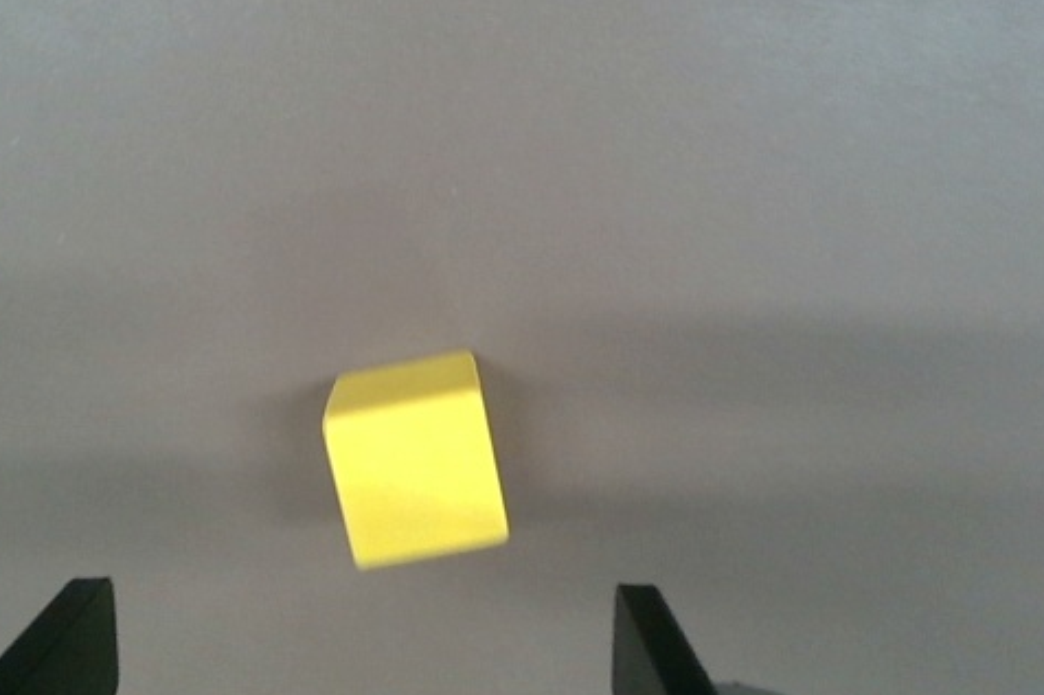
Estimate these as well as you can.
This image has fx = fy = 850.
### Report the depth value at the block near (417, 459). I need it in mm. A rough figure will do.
260 mm

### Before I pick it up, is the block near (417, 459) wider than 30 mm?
Yep

